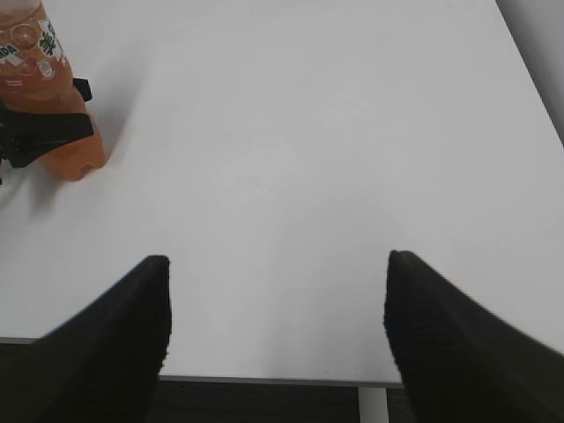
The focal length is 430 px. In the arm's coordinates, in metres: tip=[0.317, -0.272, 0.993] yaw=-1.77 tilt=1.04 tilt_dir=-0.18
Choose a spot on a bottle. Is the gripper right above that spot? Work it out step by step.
Bottle: at (44, 98)
Spot straight below the gripper: (283, 417)
Gap right in the picture ≈ -0.191 m
Gap up in the picture ≈ 0.225 m
Picture right, in the arm's axes = (cos(yaw), sin(yaw)) = (cos(-1.77), sin(-1.77)) = (-0.198, -0.980)
Picture up, in the arm's axes = (-sin(yaw), cos(yaw)) = (0.980, -0.198)
Move = gap right × picture right + gap up × picture up = -0.191 × (-0.198, -0.980) + 0.225 × (0.980, -0.198) = (0.258, 0.143) m
New position = tip + move = (0.317, -0.272) + (0.258, 0.143) = (0.575, -0.129) m
Length of the move = √(0.258² + 0.143²) = 0.295 m
Lined up (within 0.02 m)? 0.295 ≥ 0.02, so no
